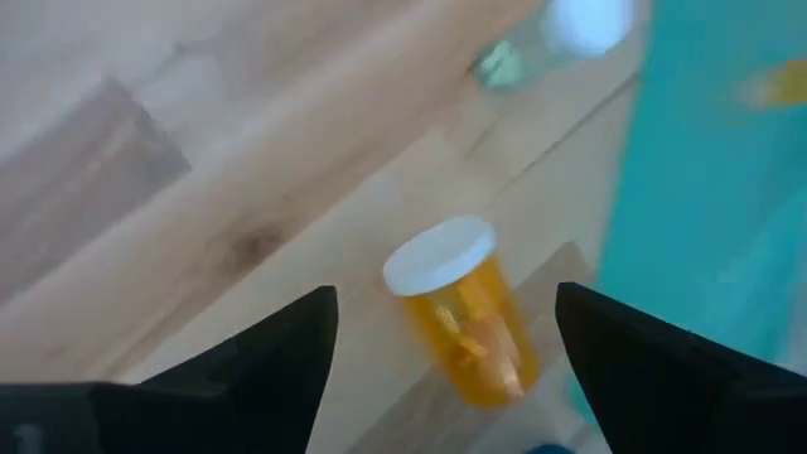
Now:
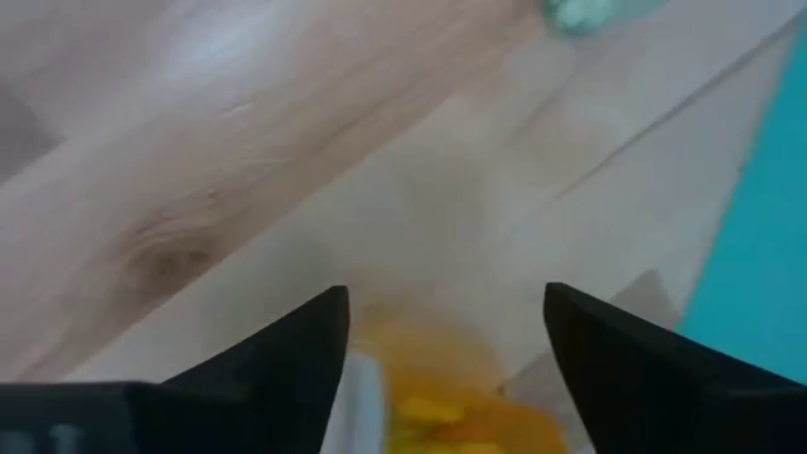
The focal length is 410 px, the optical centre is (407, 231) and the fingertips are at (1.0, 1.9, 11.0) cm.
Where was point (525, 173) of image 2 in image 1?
[476, 178]
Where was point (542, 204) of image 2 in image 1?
[490, 198]
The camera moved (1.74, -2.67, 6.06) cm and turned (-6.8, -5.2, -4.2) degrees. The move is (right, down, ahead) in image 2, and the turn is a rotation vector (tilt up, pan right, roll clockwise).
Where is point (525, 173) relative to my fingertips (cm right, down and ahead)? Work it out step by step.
Same point in image 1: (476, 178)
Lens distortion: small
With the camera's turn undone = (476, 178) rotated by (6.8, 5.2, 4.2) degrees = (523, 133)
Disparity in y = 133 − 173 = -40 px
Pixels from centre = 133 − 231 = -98 px
Depth = (focal length × move down − pixels from centre × move ahead) ÷ disparity = (410 × (-2.67) − (-98) × 6.06) ÷ (-40) = (-1094.7 − (-593.88)) ÷ (-40) = -500.82 ÷ (-40) = 12.5 cm
Right of the camera = (x − centre x) × depth ÷ focal length = (525 − 407) × 12.5 ÷ 410 = 3.6 cm
Down from the camera = (y − centre y) × depth ÷ focal length = (173 − 231) × 12.5 ÷ 410 = -1.8 cm
Offset = (right, down, depth) − fingertips = (3.6, -1.8, 12.5) − (1.0, 1.9, 11.0) = (2.6, -3.7, 1.5) cm
Is that point where the fingertips would close? no
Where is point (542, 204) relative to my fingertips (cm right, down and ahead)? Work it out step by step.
Same point in image 1: (490, 198)
Lens distortion: small
With the camera's turn undone = (490, 198) rotated by (6.8, 5.2, 4.2) degrees = (535, 155)
Disparity in y = 155 − 204 = -49 px
Pixels from centre = 155 − 231 = -76 px
Depth = (focal length × move down − pixels from centre × move ahead) ÷ disparity = (410 × (-2.67) − (-76) × 6.06) ÷ (-49) = (-1094.7 − (-460.56)) ÷ (-49) = -634.14 ÷ (-49) = 12.9 cm
Right of the camera = (x − centre x) × depth ÷ focal length = (542 − 407) × 12.9 ÷ 410 = 4.2 cm
Down from the camera = (y − centre y) × depth ÷ focal length = (204 − 231) × 12.9 ÷ 410 = -0.8 cm
Offset = (right, down, depth) − fingertips = (4.2, -0.8, 12.9) − (1.0, 1.9, 11.0) = (3.2, -2.7, 1.9) cm
Is that point where the fingertips would close? no
